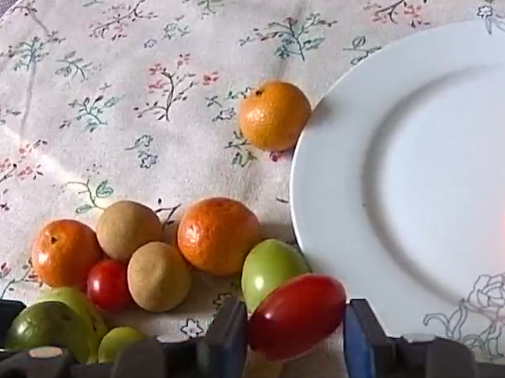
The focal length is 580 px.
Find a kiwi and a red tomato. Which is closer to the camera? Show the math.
Kiwi: pixel (124, 227), depth ≈ 23.7 cm
Red tomato: pixel (301, 311), depth ≈ 13.9 cm
Comparison: 13.9 < 23.7
Closer to the camera: red tomato
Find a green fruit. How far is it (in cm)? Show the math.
Position in the image: (275, 262)
Opposite edges: (242, 287), (295, 248)
Size in the image = √((295 - 242)² + (287 - 248)²) = 66 px
True size ≈ 2.4 cm
Depth = focal length · true size / size in the image = 580 · 2.4 / 66 = 21.1 cm
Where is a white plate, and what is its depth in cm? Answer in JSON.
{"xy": [415, 153], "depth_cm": 25.6}
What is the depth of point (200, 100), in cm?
31.4
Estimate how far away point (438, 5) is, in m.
0.33
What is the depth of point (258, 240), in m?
0.23
